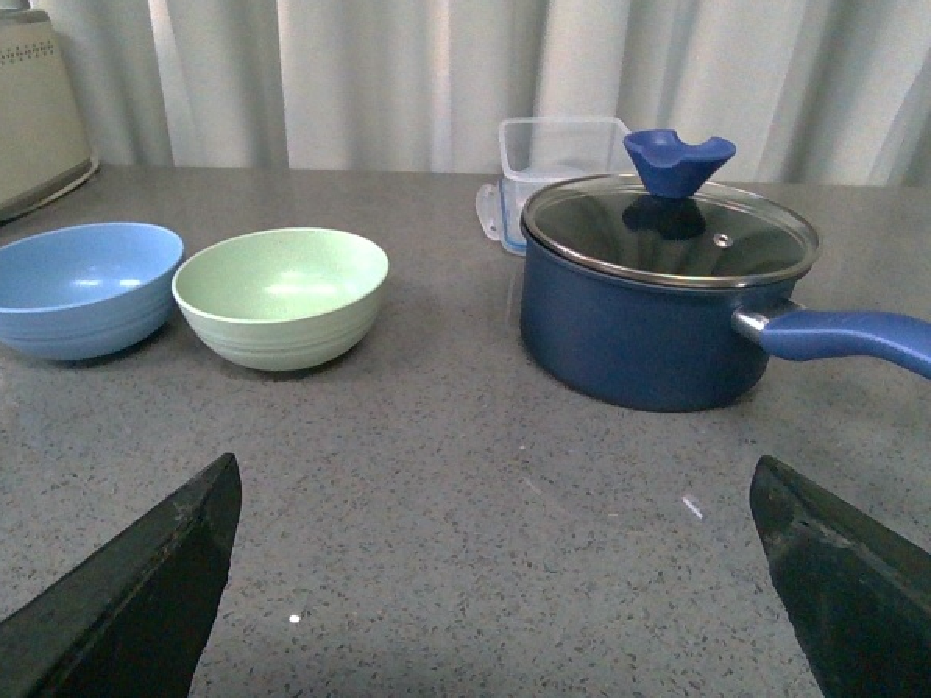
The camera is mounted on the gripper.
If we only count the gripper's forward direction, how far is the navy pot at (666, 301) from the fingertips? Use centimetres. The navy pot at (666, 301) is 20.6 cm ahead.
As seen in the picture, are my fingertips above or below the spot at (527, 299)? The fingertips appear below the spot at (527, 299) in the picture.
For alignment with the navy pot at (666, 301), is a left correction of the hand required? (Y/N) N.
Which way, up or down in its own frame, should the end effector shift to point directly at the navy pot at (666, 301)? Move down.
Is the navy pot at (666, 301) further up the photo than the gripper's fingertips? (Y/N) Y.
